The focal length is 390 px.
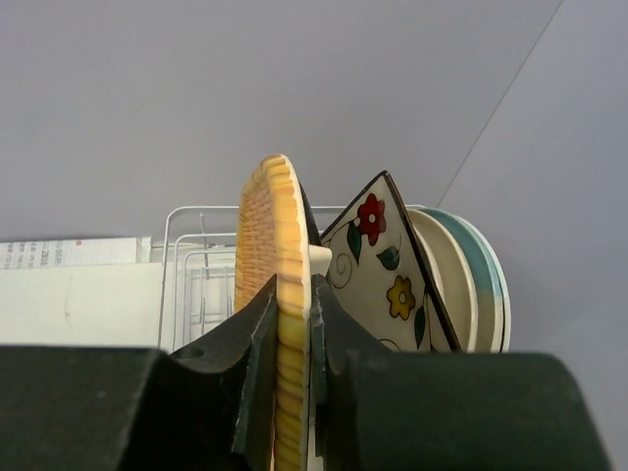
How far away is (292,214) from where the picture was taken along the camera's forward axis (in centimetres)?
12.7

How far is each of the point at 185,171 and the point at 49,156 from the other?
0.447 feet

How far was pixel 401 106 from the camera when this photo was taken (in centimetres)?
42.3

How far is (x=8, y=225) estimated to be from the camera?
18.30 inches

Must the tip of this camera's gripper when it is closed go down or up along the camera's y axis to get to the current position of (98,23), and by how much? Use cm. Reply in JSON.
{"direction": "up", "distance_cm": 19.0}

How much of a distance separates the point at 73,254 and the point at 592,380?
0.595m

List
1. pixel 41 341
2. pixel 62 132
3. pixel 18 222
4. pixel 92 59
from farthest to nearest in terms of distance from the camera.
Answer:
pixel 18 222, pixel 41 341, pixel 62 132, pixel 92 59

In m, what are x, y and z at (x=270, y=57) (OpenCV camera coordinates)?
(-0.041, -0.169, 0.352)

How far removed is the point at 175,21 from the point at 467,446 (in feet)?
1.199

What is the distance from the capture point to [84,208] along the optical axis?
1.530 ft

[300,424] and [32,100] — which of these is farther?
[32,100]

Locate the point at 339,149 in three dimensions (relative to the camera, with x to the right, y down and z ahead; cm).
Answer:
(2.9, -10.9, 45.9)

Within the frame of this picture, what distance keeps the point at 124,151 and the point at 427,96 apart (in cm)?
33.3

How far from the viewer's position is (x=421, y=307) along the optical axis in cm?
27.2

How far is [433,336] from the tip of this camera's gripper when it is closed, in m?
0.148

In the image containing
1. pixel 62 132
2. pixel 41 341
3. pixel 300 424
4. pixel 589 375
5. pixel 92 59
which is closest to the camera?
pixel 300 424

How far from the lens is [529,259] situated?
0.414 m

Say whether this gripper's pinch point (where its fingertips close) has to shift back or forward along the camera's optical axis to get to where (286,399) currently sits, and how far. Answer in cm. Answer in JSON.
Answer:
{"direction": "back", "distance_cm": 3.6}

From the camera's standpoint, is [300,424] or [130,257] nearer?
[300,424]

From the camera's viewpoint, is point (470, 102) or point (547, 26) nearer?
point (547, 26)

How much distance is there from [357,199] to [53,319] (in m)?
0.364

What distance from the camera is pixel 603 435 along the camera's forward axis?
0.342 meters

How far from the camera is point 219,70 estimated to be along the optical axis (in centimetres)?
35.3

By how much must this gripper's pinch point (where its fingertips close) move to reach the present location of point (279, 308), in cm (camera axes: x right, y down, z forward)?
(-0.5, 0.4, -3.0)

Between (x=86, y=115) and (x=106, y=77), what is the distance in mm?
50

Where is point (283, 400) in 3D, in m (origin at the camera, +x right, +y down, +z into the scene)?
(-0.009, 0.047, 0.113)

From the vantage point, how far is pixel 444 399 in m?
0.031
